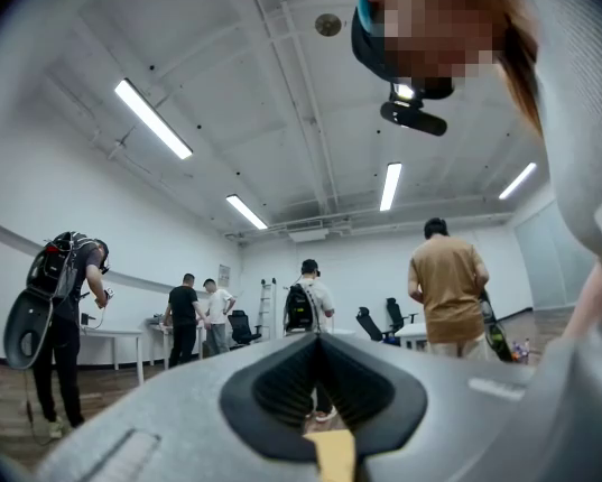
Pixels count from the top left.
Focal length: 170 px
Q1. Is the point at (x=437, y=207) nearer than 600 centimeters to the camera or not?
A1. Yes

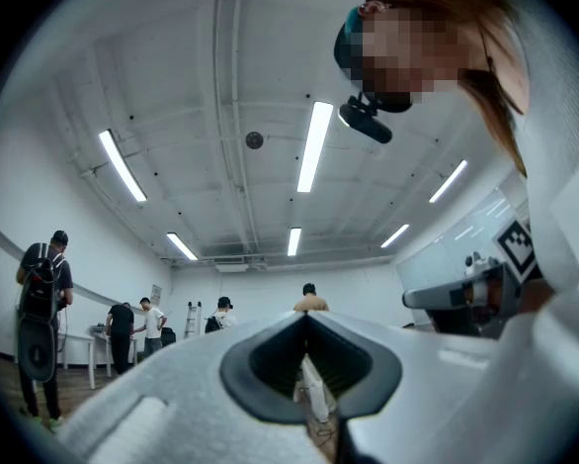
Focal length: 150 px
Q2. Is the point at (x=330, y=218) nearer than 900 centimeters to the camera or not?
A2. Yes

